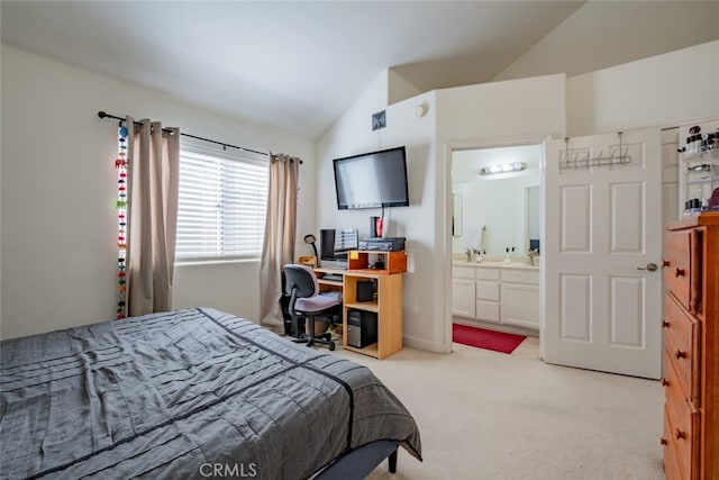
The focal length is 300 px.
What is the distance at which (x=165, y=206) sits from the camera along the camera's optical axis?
2.83 metres

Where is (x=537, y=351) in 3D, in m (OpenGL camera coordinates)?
(1.86, -1.16, -3.14)

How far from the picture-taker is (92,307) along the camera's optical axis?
2508 millimetres

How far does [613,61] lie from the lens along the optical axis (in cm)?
321

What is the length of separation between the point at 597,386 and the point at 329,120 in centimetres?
388

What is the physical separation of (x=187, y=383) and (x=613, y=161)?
3420mm

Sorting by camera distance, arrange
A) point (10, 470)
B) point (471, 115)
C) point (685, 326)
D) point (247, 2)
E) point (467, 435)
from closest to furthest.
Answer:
point (10, 470) → point (685, 326) → point (467, 435) → point (247, 2) → point (471, 115)

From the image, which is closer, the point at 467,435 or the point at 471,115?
the point at 467,435

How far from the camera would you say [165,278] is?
2752 mm

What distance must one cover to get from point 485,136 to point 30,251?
12.8 ft

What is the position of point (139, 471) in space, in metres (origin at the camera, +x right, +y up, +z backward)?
(-0.56, -0.59, -0.76)

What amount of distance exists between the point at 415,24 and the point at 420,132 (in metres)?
0.96

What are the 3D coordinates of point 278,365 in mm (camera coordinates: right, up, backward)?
(-367, -566, -1353)

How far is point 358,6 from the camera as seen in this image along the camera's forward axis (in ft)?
8.20

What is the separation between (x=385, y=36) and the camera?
9.43 feet

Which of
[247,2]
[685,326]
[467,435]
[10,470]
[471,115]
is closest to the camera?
[10,470]

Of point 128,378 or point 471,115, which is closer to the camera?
point 128,378

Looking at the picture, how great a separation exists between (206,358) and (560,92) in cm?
343

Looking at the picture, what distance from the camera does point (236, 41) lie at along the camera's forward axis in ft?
8.40

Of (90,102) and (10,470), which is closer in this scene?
(10,470)

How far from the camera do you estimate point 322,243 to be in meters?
3.84

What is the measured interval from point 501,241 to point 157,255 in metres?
4.17

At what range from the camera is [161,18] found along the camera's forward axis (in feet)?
7.32
